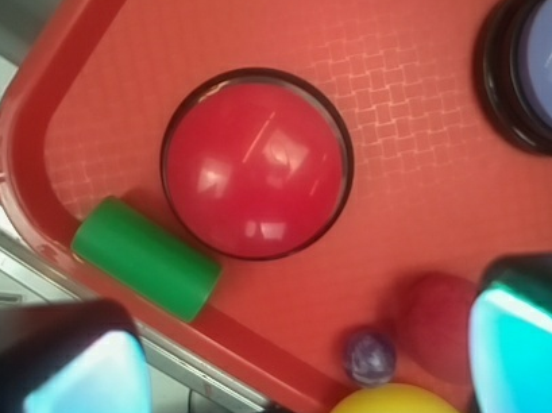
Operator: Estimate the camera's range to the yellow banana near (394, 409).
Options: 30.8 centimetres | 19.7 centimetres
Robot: 19.7 centimetres
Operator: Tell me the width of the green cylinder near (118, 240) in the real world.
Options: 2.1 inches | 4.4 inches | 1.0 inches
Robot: 1.0 inches
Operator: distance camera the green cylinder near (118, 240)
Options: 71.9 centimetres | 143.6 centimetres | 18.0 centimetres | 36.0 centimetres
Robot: 18.0 centimetres
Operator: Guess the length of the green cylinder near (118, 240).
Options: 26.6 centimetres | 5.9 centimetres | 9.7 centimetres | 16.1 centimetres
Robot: 5.9 centimetres
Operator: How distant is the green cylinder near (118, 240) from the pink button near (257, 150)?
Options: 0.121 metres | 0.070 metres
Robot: 0.070 metres
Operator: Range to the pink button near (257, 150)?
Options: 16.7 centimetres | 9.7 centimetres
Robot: 16.7 centimetres
